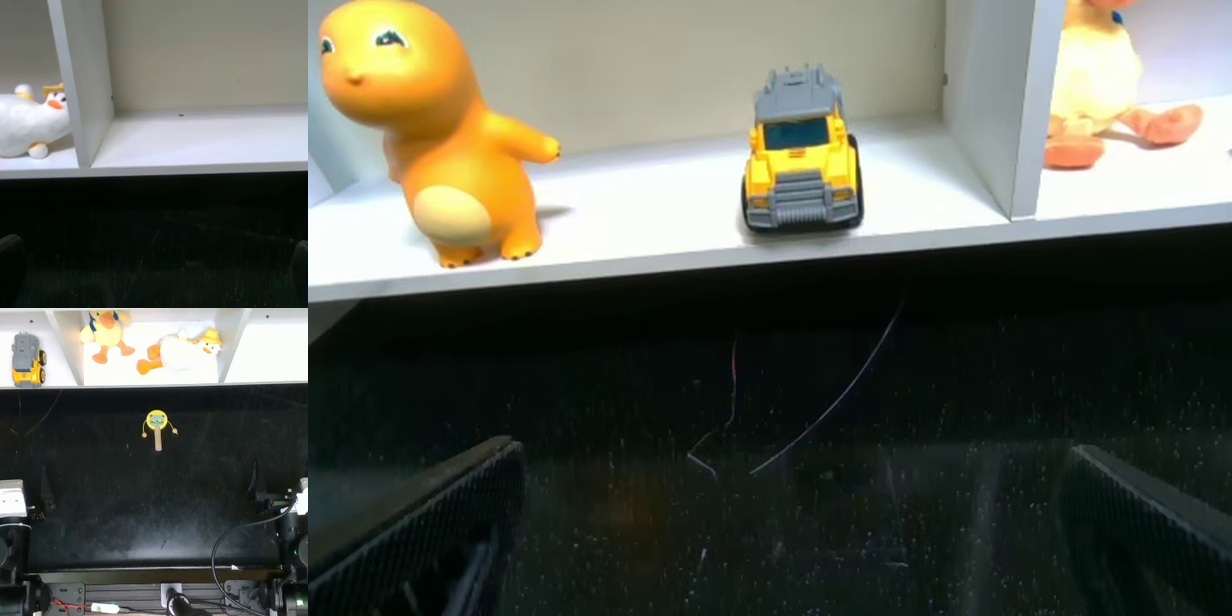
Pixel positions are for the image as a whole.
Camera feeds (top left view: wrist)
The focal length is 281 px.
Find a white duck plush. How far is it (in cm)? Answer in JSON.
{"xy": [23, 124], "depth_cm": 32.4}
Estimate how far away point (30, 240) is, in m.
0.357
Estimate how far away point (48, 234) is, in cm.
36.5
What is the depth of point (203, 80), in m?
0.436
